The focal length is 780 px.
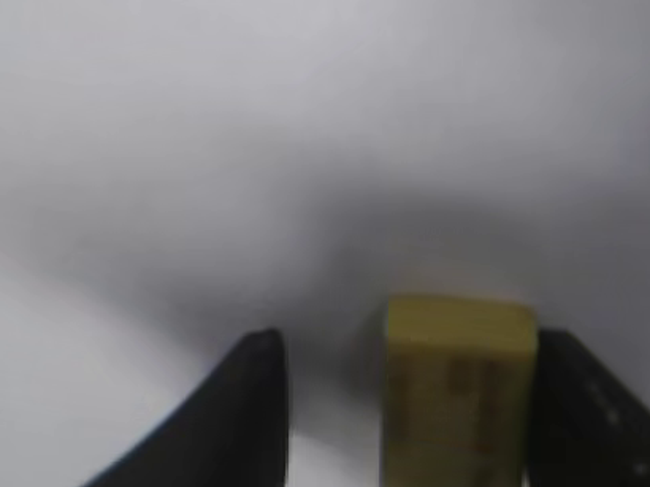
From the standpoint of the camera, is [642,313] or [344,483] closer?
[642,313]

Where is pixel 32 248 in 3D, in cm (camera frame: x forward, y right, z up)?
(12.6, -4.5, 0.0)

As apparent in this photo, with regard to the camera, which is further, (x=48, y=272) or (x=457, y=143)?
(x=48, y=272)

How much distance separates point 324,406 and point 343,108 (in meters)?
0.05

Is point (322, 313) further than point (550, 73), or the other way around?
point (322, 313)

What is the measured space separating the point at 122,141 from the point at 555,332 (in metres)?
0.07

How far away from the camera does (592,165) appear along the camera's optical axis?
104 mm

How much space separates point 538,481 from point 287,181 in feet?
0.18

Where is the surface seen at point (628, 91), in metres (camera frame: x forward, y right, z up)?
(0.099, 0.040, 0.020)

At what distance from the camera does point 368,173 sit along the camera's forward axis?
0.363ft

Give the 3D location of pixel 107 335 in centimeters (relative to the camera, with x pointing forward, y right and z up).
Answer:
(13.1, -3.5, -1.5)

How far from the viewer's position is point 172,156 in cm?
11.5

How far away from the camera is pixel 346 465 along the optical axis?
0.13m

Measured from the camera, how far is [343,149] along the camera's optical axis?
4.32 inches

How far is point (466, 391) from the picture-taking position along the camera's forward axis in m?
0.11

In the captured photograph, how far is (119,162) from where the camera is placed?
11.7 cm

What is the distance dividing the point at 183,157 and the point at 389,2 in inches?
1.48

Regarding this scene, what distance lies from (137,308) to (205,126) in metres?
0.03

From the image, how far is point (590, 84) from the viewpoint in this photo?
0.10 meters

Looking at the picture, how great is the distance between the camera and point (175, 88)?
11.0cm

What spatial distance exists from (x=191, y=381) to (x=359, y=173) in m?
0.05
